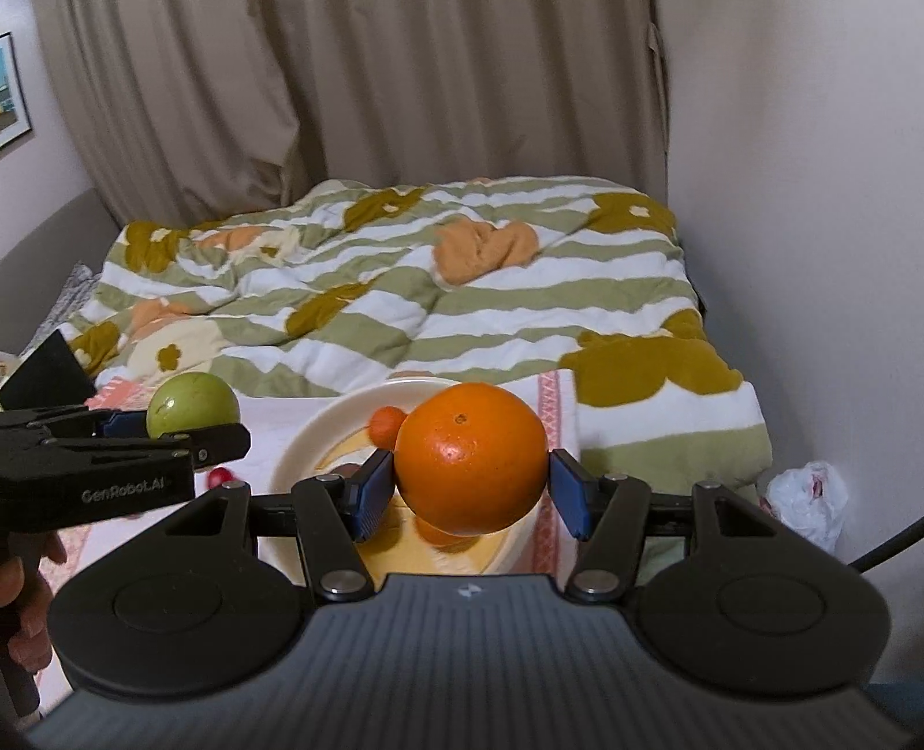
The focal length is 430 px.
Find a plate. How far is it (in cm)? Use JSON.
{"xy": [335, 438], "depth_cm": 34.5}
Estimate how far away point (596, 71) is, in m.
1.046
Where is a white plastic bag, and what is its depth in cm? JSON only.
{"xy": [807, 498], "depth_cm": 46.1}
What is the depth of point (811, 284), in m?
0.513
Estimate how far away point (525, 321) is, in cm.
72.2
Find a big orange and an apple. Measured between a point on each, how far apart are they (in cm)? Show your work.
Big orange: at (473, 449), depth ≈ 12.2 cm
Apple: at (190, 399), depth ≈ 18.6 cm
Difference across the image ≈ 14.2 cm
Depth difference = 18.6 − 12.2 = 6.4 cm
Total distance = √(difference across the image² + depth difference²) = √(14.2² + 6.4²) = 15.6 cm
